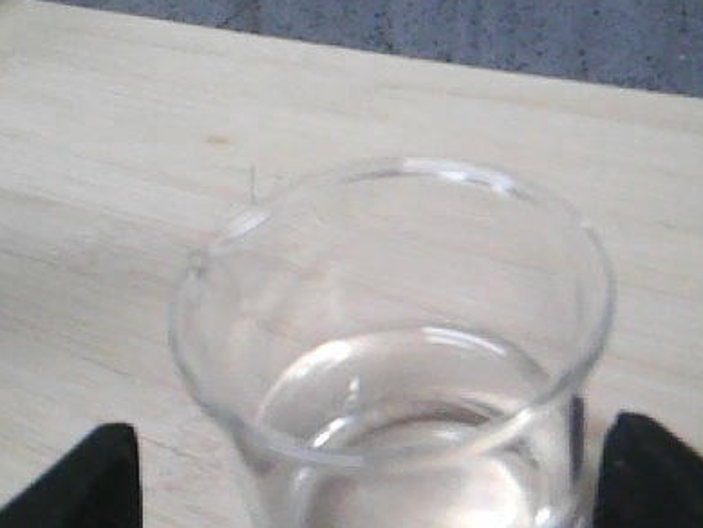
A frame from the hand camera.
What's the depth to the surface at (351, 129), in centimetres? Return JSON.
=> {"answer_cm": 24}
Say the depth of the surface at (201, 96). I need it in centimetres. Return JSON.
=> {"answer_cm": 26}
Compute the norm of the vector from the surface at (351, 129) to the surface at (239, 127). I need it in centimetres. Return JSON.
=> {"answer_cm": 3}
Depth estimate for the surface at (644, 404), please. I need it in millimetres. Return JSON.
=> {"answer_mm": 154}
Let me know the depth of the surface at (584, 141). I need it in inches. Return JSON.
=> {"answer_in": 9}
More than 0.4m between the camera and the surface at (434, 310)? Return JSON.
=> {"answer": false}
